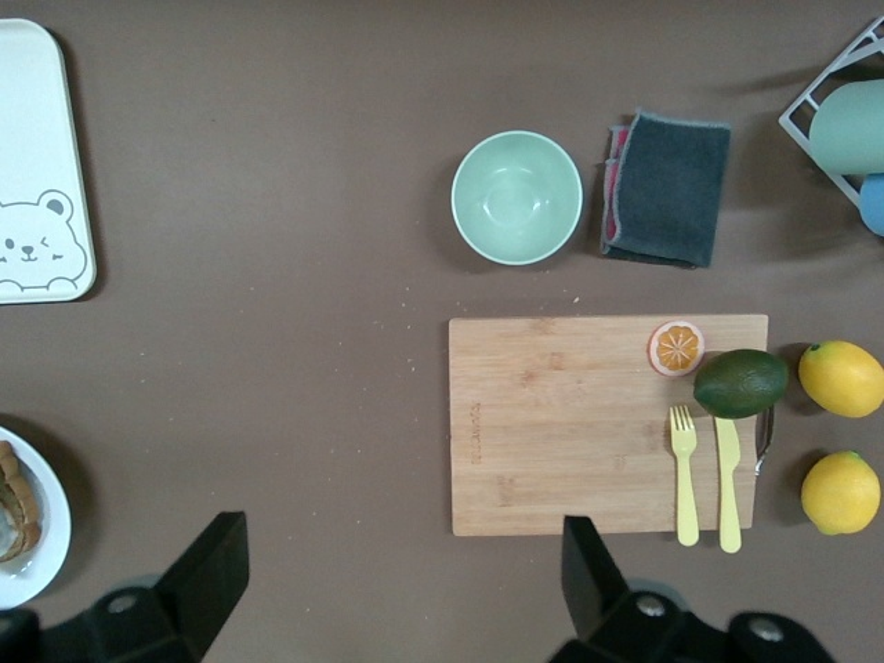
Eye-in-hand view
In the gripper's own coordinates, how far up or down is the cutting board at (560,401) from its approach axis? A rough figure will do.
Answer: Move the gripper 6 centimeters down.
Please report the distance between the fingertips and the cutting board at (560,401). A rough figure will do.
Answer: The gap is 41 centimeters.
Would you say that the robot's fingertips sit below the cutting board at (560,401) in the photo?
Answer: Yes.
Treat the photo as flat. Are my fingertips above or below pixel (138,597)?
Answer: The fingertips appear above pixel (138,597) in the photo.
